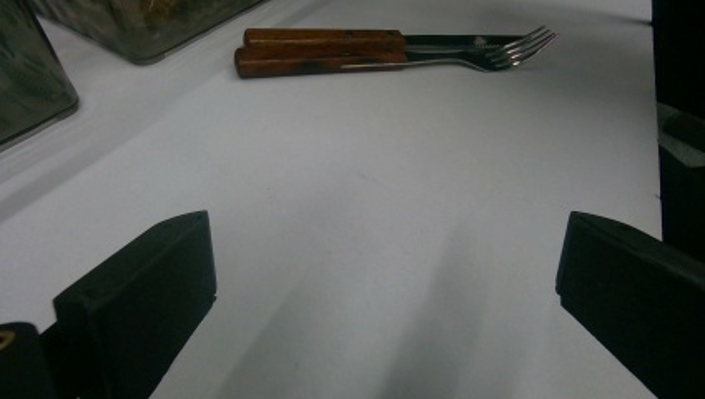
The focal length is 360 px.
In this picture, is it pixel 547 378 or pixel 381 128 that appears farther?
pixel 381 128

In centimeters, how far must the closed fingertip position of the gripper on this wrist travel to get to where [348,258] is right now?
3.2

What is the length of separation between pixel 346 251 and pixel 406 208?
1.37 inches

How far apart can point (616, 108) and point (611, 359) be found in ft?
0.56

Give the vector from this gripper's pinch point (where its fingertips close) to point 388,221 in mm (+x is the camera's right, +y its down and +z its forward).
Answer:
(5, 2, 39)

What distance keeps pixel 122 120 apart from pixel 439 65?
18.2cm

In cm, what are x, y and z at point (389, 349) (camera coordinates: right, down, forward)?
(1.3, 5.0, 12.1)

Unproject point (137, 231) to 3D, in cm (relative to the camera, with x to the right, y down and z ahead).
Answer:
(-8.1, 1.2, 13.4)

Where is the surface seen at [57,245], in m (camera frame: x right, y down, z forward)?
(-0.105, 0.016, 0.127)

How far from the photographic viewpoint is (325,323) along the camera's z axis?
4.86 inches

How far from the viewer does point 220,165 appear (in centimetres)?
15.9

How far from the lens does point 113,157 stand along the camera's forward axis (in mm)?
154

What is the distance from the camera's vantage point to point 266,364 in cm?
11.3

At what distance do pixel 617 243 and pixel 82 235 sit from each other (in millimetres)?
162

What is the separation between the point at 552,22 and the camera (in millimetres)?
293

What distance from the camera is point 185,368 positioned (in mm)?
109

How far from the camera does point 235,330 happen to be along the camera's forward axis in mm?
118

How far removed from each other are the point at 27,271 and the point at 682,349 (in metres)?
0.17

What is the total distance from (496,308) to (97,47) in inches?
9.39

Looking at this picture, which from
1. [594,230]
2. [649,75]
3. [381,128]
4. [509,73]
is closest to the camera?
[594,230]

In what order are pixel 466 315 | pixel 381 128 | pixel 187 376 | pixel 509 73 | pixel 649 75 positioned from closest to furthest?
pixel 187 376, pixel 466 315, pixel 381 128, pixel 509 73, pixel 649 75

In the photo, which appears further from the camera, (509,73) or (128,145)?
(509,73)

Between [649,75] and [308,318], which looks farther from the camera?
[649,75]

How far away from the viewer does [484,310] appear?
0.13 meters

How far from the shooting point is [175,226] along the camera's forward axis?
0.258ft

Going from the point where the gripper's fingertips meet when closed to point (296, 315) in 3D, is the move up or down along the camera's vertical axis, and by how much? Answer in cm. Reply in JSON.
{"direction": "down", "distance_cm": 3.2}

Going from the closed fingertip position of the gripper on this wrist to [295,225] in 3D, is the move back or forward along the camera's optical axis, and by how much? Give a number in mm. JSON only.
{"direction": "forward", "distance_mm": 32}
